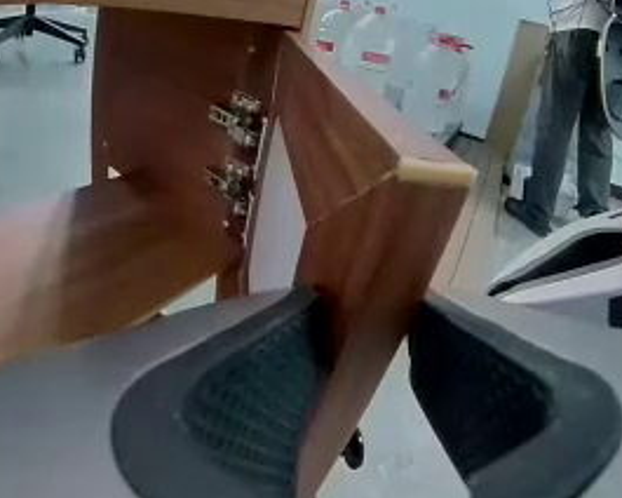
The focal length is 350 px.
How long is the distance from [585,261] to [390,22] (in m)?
1.965

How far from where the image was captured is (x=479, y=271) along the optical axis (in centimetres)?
104.7

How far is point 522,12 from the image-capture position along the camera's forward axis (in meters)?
1.780

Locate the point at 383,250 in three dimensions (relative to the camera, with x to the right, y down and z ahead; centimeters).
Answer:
(1.8, 0.1, 9.2)

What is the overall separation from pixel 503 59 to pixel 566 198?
1178mm

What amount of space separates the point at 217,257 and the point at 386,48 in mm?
1782

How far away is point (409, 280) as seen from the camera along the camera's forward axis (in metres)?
0.098

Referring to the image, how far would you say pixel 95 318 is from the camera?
1.093 feet

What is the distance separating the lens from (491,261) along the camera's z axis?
1.108m

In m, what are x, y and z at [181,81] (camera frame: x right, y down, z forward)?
(-0.164, -0.192, 0.392)

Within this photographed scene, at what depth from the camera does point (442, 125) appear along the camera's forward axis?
1841mm

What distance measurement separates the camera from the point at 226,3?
0.208 meters

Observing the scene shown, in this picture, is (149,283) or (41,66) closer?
(149,283)

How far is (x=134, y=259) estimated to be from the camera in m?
0.396

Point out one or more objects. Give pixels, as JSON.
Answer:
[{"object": "backpack", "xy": [604, 50]}]

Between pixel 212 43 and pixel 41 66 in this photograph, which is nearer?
pixel 212 43

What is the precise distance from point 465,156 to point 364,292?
211.0cm

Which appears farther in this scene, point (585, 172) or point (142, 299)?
point (585, 172)
